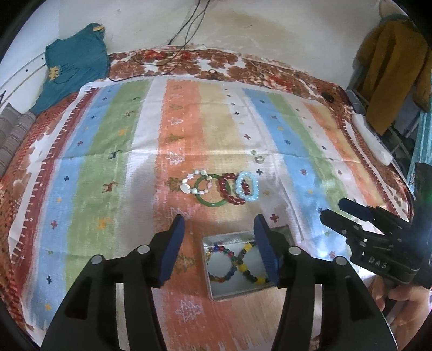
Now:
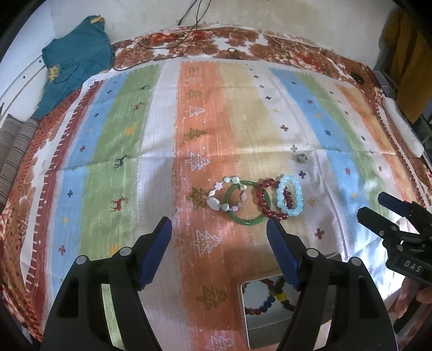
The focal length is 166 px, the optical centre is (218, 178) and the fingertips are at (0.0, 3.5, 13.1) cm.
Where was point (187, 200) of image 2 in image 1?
[165, 185]
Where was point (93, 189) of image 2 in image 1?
[87, 175]
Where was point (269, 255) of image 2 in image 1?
[229, 230]
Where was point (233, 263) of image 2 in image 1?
[200, 235]
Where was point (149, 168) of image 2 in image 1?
[137, 161]
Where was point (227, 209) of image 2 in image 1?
[196, 192]
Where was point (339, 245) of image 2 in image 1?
[293, 228]
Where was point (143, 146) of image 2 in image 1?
[133, 144]
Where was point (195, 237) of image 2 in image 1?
[170, 212]
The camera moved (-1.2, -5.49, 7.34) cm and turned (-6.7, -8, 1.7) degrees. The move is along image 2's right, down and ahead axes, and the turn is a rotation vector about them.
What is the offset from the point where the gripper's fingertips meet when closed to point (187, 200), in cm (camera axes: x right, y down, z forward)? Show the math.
Match in image 1: (165, 185)
Lens distortion: small
Corrected for the turn = (165, 185) rotated by (6.7, 8, -1.7) degrees = (190, 167)
Shift in y = 167 - 200 = -33 px
Pixels from centre = 167 - 178 = -11 px
Depth = (focal length · move down - pixels from centre · move ahead) / shift = (166 · (-5.49) - (-11) · 7.34) / (-33) = (-911.34 - (-80.74)) / (-33) = -830.6 / (-33) = 25.2 cm
Right of the camera ≈ -4.9 cm
Down from the camera ≈ 3.4 cm
From the fingertips = (right, down, depth) - fingertips = (-4.9, 3.4, 25.2) - (0.0, 3.5, 13.1) = (-4.9, -0.1, 12.1) cm
Would closing now pinch that exact spot? no
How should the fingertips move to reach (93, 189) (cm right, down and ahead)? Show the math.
Match in image 1: (87, 175)
Lens distortion: too large to triangulate
Estimated depth ≈ 24.2 cm
Right of the camera ≈ -23.3 cm
Down from the camera ≈ 2.1 cm
From the fingertips = (right, down, depth) - fingertips = (-23.3, 2.1, 24.2) - (0.0, 3.5, 13.1) = (-23.3, -1.4, 11.1) cm
Would closing now pinch that exact spot? no
